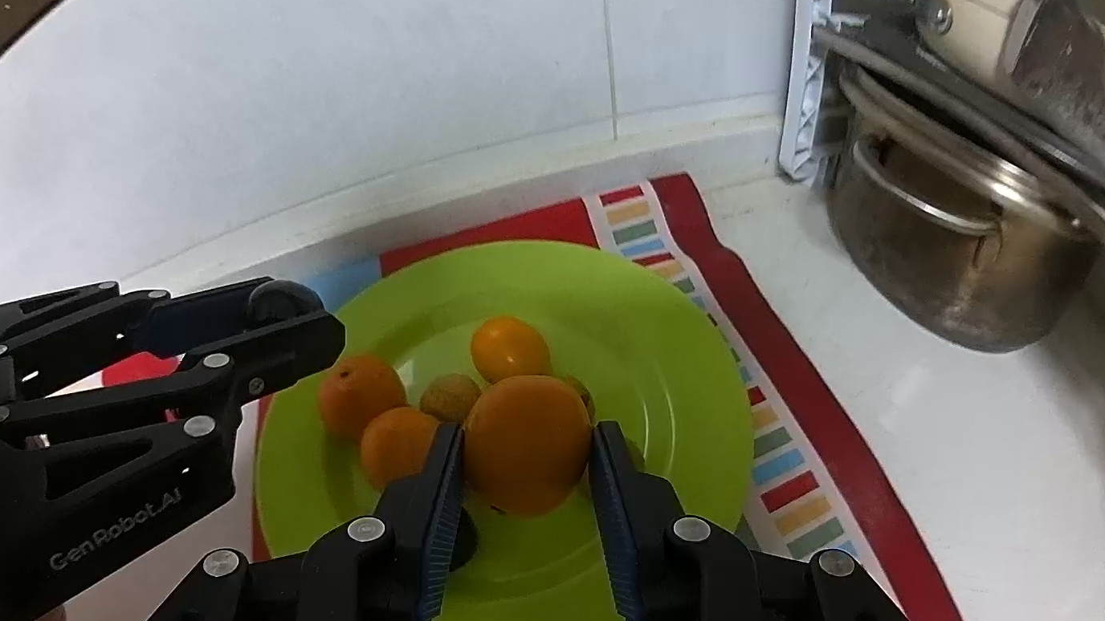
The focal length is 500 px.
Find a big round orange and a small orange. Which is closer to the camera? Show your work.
Big round orange: at (526, 430), depth ≈ 10.9 cm
Small orange: at (508, 347), depth ≈ 21.1 cm
Compare the depths: 10.9 < 21.1
Closer: big round orange
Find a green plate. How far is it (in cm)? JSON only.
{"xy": [530, 611], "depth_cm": 15.0}
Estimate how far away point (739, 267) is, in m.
0.259
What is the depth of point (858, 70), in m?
0.198
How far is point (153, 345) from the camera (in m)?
0.125
